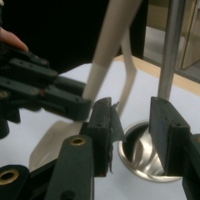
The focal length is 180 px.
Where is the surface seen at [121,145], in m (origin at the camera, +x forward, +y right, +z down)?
(0.353, 0.042, 0.089)

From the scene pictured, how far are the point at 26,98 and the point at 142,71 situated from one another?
0.479 m

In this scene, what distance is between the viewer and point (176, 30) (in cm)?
20.7

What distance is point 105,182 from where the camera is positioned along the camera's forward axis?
0.304 metres

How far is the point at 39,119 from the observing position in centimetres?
43.2

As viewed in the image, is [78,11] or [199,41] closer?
[78,11]

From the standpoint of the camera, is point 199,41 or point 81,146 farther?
point 199,41

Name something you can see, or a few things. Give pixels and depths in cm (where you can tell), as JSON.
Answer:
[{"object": "steel utensil stand", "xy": [170, 45], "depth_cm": 21.9}, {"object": "beige spoon", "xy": [128, 79]}]

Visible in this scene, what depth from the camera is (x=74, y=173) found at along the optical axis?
56 millimetres

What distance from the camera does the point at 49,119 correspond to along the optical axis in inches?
16.88

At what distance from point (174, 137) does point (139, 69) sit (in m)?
0.540

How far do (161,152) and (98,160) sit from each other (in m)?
0.028

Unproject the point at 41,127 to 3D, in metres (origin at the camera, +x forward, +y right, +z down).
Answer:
(0.414, -0.129, 0.060)

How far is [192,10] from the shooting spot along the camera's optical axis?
1511 millimetres

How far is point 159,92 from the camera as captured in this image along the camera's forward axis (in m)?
0.264

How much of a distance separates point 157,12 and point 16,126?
168.2 centimetres

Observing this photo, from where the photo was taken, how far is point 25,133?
40.2 cm

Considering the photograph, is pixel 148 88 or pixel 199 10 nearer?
pixel 148 88
